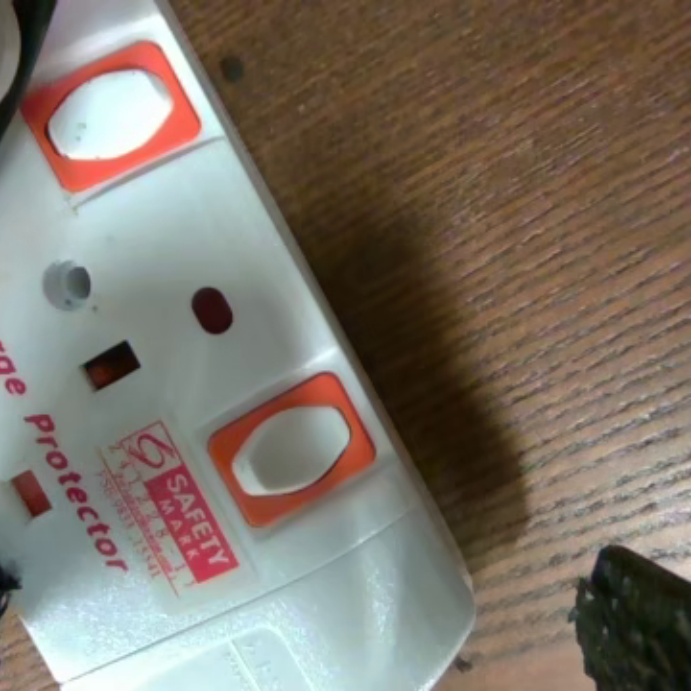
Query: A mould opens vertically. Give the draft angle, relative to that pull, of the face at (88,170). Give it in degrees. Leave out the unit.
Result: 81
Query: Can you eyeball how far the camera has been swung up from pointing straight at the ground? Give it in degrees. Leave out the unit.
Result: 8
